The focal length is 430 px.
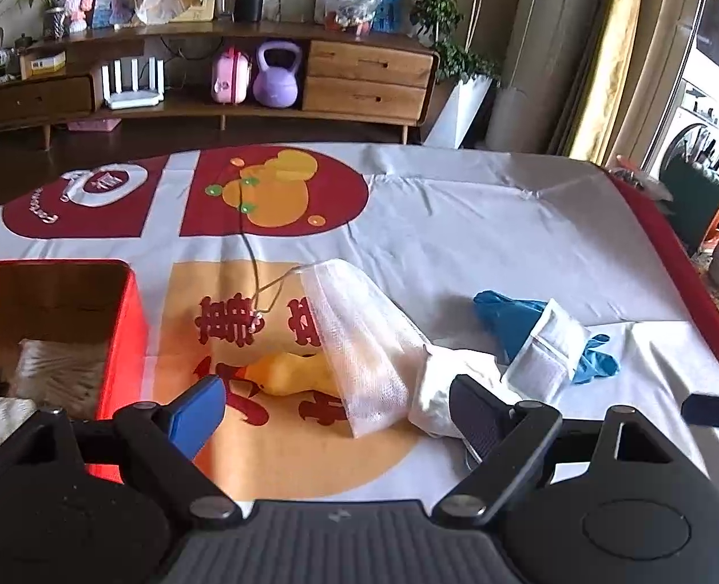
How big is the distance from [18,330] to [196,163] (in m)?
0.319

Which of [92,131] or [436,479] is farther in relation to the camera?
[92,131]

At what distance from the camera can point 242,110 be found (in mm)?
1525

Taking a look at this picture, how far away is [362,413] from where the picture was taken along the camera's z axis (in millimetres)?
271

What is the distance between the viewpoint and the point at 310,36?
1.413 m

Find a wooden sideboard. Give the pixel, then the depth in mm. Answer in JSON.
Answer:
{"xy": [367, 67], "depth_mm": 1505}

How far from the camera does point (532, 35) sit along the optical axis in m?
1.513

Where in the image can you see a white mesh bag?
[360, 337]

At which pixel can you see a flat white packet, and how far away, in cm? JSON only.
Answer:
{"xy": [548, 350], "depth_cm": 31.5}

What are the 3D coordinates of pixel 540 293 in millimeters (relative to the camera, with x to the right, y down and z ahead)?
(194, 3, 432)

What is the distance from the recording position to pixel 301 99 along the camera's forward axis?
1.572 m

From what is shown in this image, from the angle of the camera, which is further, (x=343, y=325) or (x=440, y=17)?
(x=440, y=17)

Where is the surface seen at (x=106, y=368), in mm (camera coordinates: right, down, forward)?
(-138, 43, 203)

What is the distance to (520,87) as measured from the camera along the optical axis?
5.448 feet

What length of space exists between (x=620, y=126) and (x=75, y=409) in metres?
2.014

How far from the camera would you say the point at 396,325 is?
291 mm

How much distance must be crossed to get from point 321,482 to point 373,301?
4.87 inches

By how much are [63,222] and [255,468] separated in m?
0.342

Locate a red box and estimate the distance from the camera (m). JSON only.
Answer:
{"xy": [127, 333], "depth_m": 0.243}

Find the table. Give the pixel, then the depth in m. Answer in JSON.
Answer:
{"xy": [484, 230], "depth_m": 0.504}

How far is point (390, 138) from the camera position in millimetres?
1782
